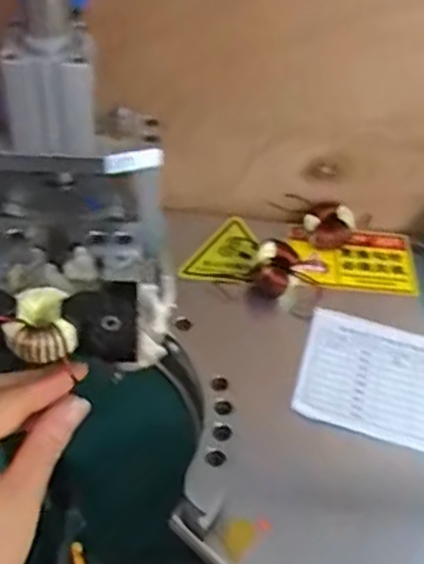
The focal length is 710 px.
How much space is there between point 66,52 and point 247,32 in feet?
0.575

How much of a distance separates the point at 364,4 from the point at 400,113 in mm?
84

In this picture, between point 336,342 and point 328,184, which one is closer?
point 336,342

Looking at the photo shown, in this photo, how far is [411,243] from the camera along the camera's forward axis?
59.0cm

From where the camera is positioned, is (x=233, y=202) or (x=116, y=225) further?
(x=233, y=202)

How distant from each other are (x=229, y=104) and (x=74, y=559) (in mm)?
382

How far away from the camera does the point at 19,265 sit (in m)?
0.407

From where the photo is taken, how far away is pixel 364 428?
0.460 metres

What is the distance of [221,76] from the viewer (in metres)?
0.519

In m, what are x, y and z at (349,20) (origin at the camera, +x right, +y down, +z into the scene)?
(0.097, -0.185, 0.509)

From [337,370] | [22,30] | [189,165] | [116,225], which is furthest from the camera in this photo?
[189,165]

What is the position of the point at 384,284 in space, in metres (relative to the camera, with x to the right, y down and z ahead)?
(0.137, 0.002, 0.562)

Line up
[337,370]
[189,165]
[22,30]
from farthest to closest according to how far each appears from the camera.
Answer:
[189,165] → [337,370] → [22,30]

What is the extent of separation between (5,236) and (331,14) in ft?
0.908

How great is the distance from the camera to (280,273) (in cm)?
53.0

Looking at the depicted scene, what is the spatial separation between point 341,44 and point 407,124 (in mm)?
81

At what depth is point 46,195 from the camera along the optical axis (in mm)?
455

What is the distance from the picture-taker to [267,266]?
1.712 feet

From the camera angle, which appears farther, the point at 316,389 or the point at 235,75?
the point at 235,75

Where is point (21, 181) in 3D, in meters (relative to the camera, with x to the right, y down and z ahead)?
(-0.118, -0.062, 0.442)

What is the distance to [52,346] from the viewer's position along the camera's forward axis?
342 millimetres

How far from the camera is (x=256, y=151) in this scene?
55.7cm

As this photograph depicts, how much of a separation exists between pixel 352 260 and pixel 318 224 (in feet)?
0.131
